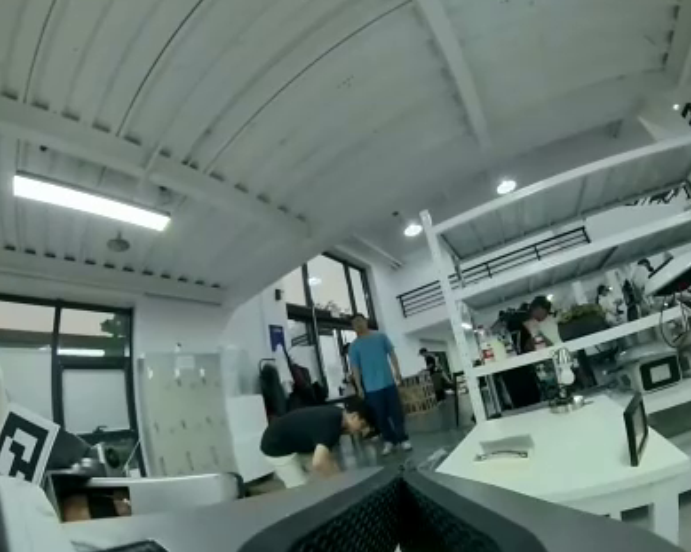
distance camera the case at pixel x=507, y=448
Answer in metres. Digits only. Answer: 0.514
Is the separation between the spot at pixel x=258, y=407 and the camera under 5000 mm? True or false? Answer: true
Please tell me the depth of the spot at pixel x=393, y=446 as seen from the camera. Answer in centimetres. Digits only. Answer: 265.5
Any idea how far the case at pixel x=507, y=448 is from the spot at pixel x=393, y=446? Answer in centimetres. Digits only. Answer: 262.6
